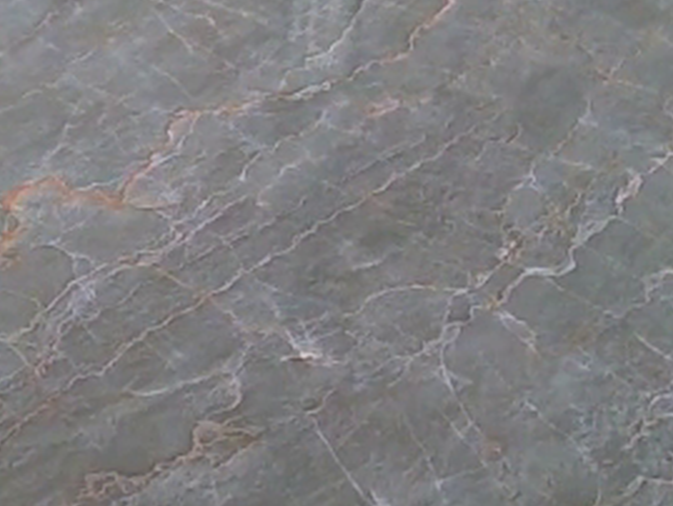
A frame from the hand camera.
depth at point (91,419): 7.5 in
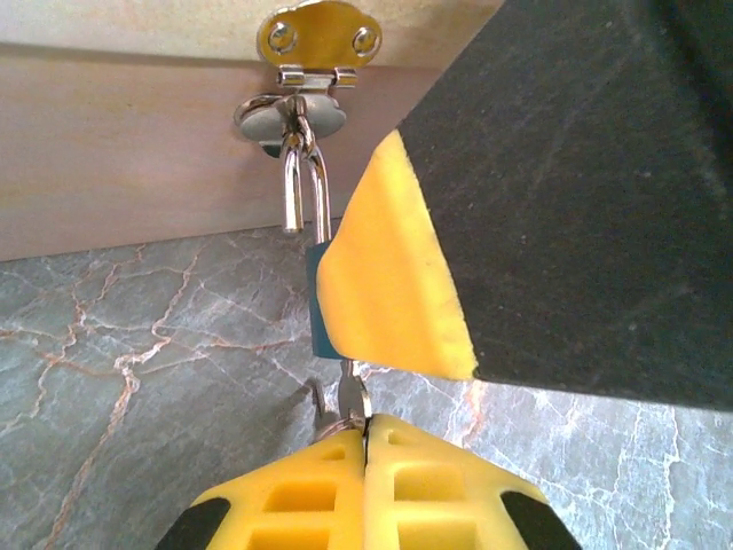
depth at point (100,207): 4.0 in
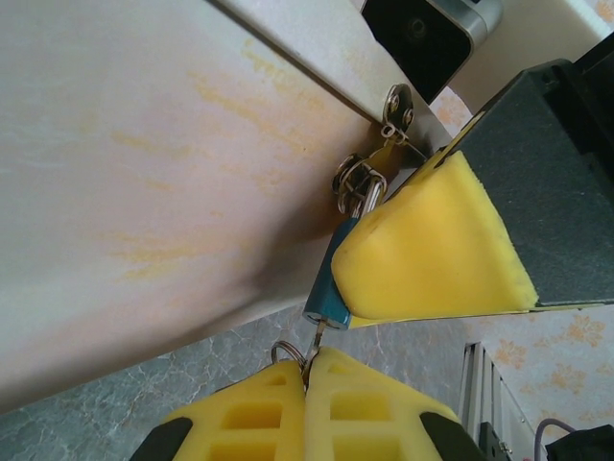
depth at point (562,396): 25.3 in
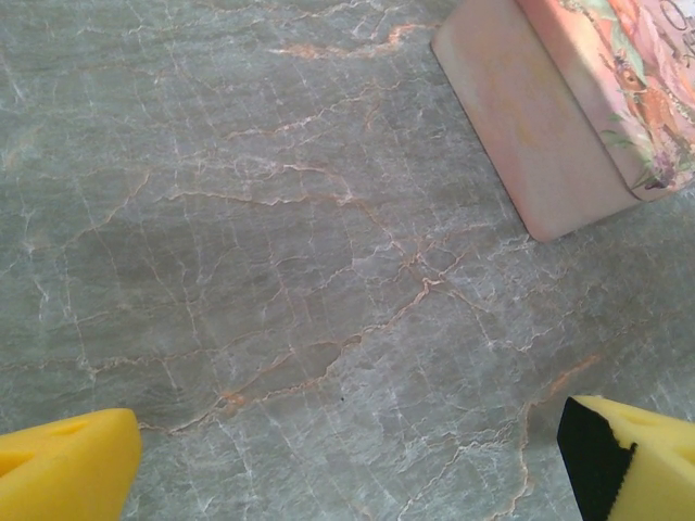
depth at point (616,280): 12.3 in
